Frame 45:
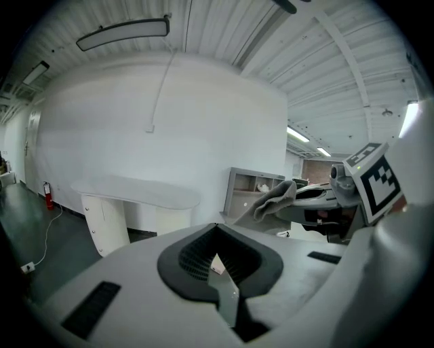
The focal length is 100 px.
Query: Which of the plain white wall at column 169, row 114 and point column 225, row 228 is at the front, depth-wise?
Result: point column 225, row 228
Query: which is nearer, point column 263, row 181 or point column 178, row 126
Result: point column 178, row 126
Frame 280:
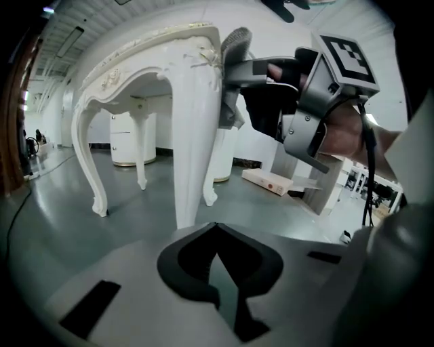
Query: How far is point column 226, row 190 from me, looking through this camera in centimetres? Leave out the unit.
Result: 54.3
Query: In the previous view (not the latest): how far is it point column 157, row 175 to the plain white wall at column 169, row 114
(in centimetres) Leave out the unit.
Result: 70.7
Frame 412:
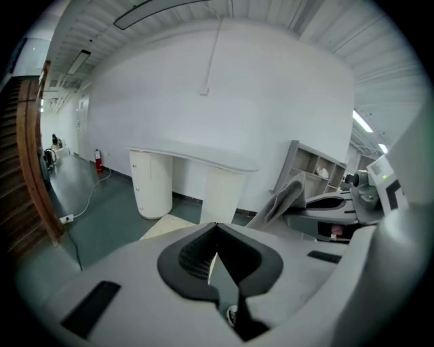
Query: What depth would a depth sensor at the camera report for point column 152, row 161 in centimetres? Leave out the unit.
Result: 75.6
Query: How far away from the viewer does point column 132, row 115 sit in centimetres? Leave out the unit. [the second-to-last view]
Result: 28.8
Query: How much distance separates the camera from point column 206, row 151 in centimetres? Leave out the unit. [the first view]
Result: 118.9
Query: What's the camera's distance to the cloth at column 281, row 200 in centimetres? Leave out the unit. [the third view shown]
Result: 12.3
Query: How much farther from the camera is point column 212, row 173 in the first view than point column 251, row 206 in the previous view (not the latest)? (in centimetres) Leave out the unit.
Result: 81.1
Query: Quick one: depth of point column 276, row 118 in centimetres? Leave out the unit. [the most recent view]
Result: 88.8
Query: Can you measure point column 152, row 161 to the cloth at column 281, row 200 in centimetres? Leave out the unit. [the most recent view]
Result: 88.3
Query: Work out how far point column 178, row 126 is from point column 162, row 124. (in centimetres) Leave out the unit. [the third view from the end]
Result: 18.1
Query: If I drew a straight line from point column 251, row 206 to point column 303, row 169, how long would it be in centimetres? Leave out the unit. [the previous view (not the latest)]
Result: 110.1
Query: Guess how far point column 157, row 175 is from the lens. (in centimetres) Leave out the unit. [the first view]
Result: 107.5
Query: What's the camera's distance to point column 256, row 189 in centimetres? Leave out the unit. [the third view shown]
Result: 117.1
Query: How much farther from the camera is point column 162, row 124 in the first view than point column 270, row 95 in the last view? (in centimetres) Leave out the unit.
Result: 19.2
